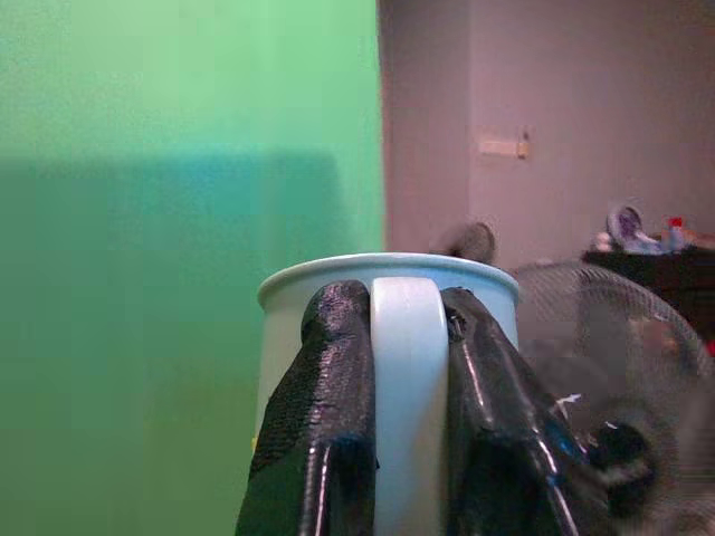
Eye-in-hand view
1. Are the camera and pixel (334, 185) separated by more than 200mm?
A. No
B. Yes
B
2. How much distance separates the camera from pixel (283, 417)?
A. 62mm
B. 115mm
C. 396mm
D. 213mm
A
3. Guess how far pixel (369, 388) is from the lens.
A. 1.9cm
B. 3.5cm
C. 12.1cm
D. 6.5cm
D
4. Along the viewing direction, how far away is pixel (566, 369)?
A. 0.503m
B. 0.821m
A
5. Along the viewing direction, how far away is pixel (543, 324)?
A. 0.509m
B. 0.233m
A
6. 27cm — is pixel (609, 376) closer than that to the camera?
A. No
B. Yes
A
